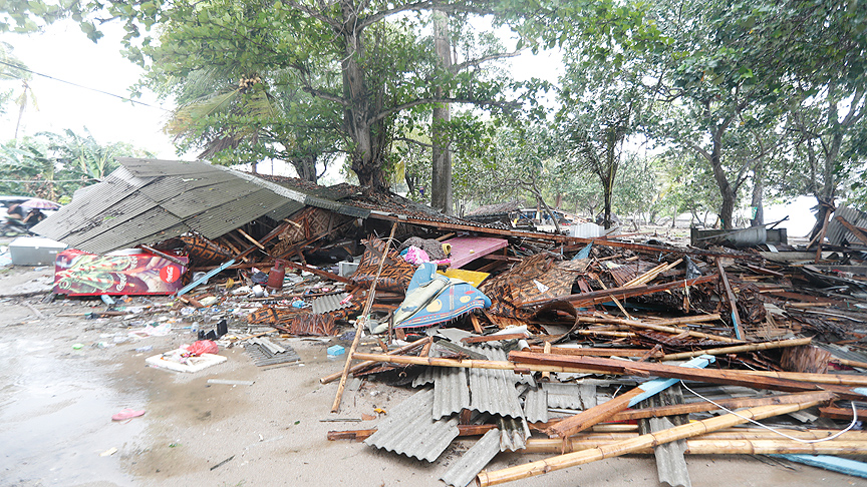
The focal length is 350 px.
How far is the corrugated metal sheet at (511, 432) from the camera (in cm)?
274.0
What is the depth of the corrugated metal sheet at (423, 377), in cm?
363.2
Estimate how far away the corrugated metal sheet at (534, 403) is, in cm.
306.6
